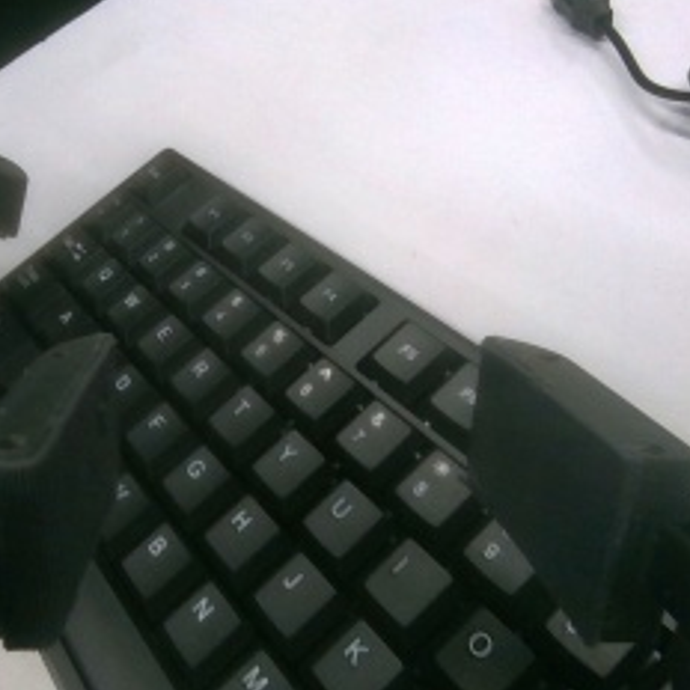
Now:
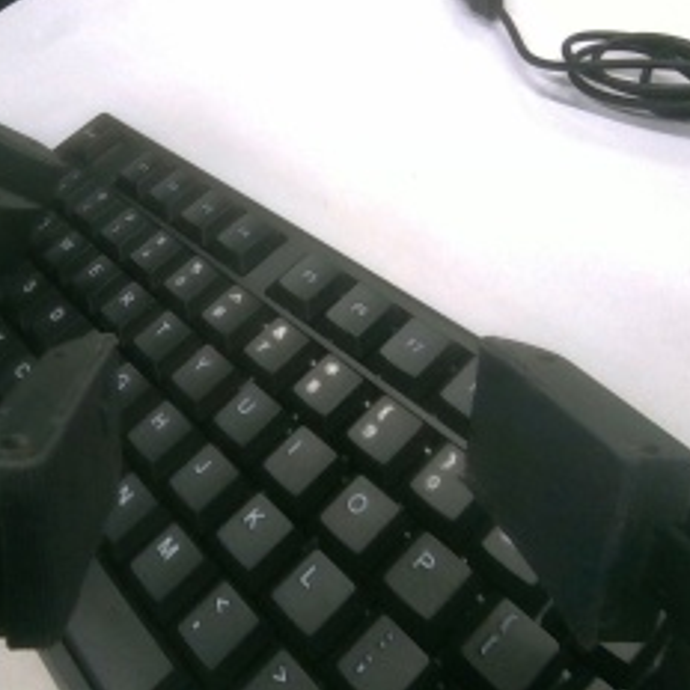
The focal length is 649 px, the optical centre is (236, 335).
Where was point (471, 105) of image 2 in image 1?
[578, 140]
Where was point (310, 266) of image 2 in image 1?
[409, 339]
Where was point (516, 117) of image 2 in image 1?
[632, 155]
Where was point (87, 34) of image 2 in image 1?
[148, 56]
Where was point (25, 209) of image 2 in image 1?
moved
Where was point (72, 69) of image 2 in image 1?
[133, 96]
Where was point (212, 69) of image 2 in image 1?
[282, 96]
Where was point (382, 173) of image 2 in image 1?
[478, 220]
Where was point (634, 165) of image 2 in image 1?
out of view
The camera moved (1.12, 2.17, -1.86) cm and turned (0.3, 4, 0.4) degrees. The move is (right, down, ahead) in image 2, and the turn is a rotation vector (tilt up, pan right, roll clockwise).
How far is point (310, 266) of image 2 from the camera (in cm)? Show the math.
Same point in image 1: (409, 339)
Lens distortion: small
Without the rotation = (409, 339) rotated by (-0.3, -4, -0.4) degrees = (361, 341)
Shift in y = 341 - 266 = 75 px
Pixels from centre = 341 - 335 = 6 px
Depth = (focal length · move down - pixels from centre · move ahead) / shift = (649 · 2.17 - 6 · (-1.86)) / 75 = (1408.33 - (-11.16)) / 75 = 1419.49 / 75 = 18.9 cm
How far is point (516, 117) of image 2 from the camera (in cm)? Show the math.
Same point in image 1: (632, 155)
Lens distortion: small
Without the rotation = (632, 155) rotated by (-0.3, -4, -0.4) degrees = (571, 163)
Shift in x = 571 - 516 = 55 px
Pixels from centre = 571 - 236 = 335 px
Depth = (focal length · move right - pixels from centre · move ahead) / shift = (649 · 1.12 - 335 · (-1.86)) / 55 = (726.88 - (-623.1)) / 55 = 1349.98 / 55 = 24.5 cm
